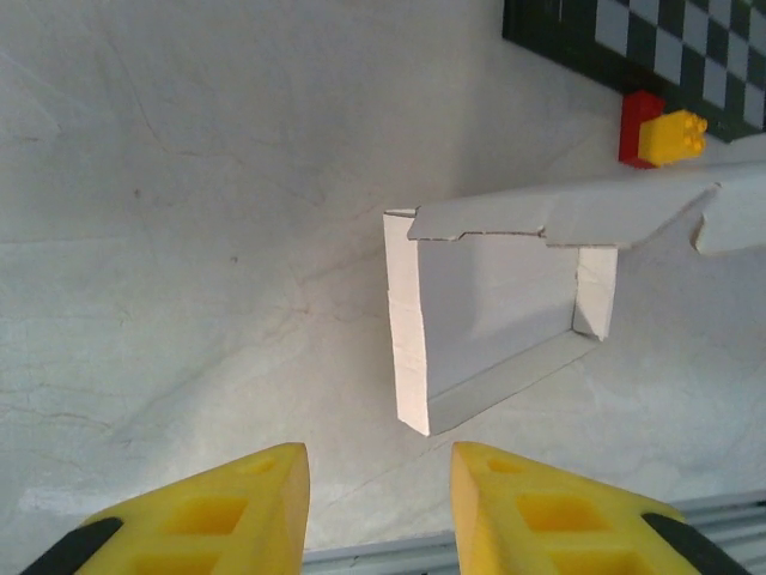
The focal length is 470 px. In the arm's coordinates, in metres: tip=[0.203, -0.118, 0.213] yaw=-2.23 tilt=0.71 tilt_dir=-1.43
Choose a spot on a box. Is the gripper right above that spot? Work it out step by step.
Box: pixel (479, 325)
Going straight down, the gripper lands at: (196, 362)
Gap right in the image ~ 0.178 m
Gap up in the image ~ 0.017 m
Image right, in the arm's axes = (cos(yaw), sin(yaw)) = (cos(-2.23), sin(-2.23)) = (-0.612, -0.790)
Image up, in the arm's axes = (-sin(yaw), cos(yaw)) = (0.790, -0.612)
Move = gap right * image right + gap up * image up = 0.178 * (-0.612, -0.790) + 0.017 * (0.790, -0.612) = (-0.096, -0.151) m
New position = tip + move = (0.203, -0.118) + (-0.096, -0.151) = (0.107, -0.269) m
Distance to move = sqrt((-0.096)**2 + (-0.151)**2) = 0.179 m
Lined up (within 0.02 m)? 0.179 >= 0.02, so no
